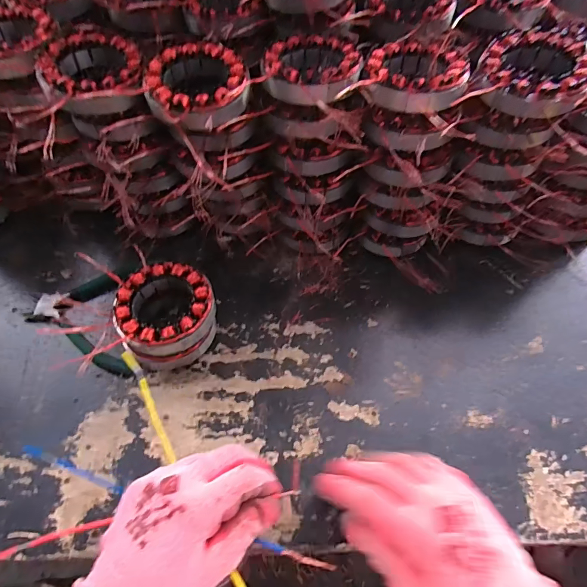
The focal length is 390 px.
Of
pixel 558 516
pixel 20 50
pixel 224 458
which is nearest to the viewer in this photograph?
pixel 224 458

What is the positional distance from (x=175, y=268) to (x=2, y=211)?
261mm

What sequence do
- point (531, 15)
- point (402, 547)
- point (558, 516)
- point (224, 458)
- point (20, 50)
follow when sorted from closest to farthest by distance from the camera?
point (402, 547)
point (224, 458)
point (558, 516)
point (20, 50)
point (531, 15)

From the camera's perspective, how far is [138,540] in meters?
0.23

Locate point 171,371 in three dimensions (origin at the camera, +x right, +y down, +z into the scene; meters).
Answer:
(-0.117, 0.075, 0.375)

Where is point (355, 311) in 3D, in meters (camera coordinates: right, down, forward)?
(0.065, 0.019, 0.412)

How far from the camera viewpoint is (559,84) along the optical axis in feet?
0.99

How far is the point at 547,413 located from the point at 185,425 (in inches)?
12.73

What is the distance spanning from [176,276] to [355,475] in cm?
23.0

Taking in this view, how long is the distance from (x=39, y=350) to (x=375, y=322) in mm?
336

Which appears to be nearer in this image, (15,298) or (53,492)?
(53,492)

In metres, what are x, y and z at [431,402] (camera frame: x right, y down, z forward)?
(0.126, 0.100, 0.358)

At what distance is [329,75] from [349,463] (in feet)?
0.99

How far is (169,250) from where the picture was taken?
1.509ft

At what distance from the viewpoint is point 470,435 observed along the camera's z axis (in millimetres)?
340

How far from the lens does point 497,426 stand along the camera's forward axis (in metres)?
0.34

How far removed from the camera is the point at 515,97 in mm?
316

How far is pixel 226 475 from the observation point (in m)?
0.25

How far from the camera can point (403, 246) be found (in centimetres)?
42.8

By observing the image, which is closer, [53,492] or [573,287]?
[53,492]

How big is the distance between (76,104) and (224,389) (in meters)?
0.27

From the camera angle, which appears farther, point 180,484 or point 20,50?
point 20,50

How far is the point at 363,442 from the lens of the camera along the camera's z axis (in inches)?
13.29
